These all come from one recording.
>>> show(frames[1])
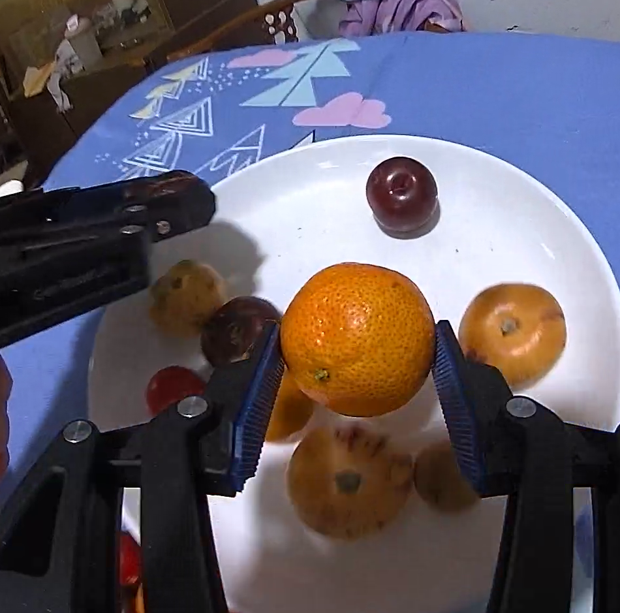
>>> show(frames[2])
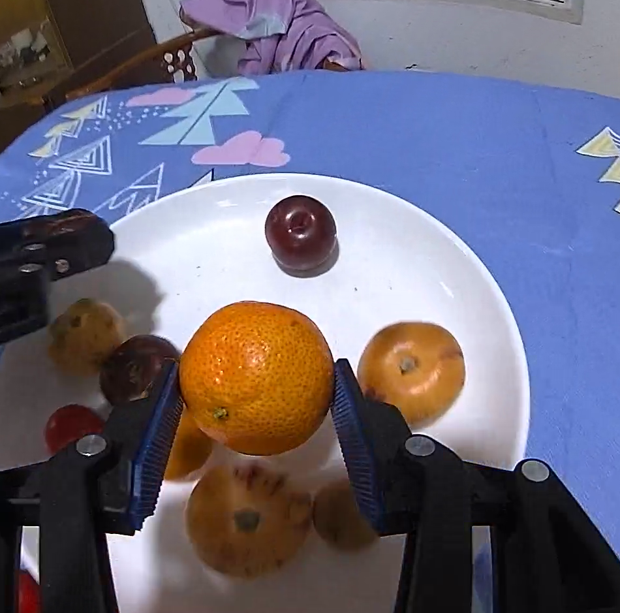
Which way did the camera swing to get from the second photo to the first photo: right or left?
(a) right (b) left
(b)

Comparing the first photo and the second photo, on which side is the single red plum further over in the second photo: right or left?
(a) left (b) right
(a)

